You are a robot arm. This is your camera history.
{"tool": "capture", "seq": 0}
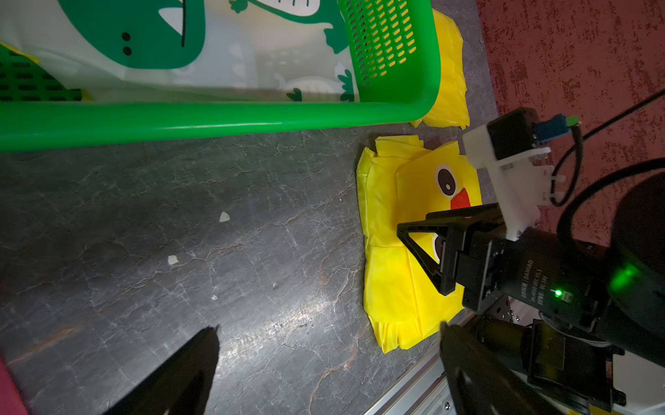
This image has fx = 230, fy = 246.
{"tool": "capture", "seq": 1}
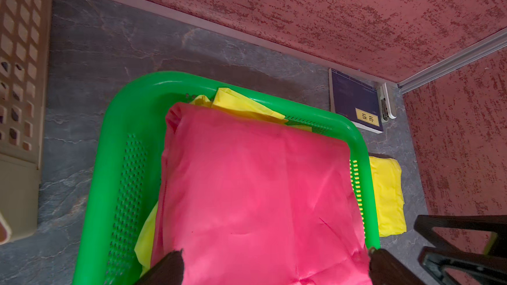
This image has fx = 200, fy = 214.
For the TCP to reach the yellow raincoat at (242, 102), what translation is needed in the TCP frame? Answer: 0.045 m to the left, 0.023 m up, 0.189 m forward
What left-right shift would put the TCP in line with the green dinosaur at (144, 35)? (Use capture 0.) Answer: 0.111 m to the left
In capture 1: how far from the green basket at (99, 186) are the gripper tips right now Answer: Approx. 0.168 m
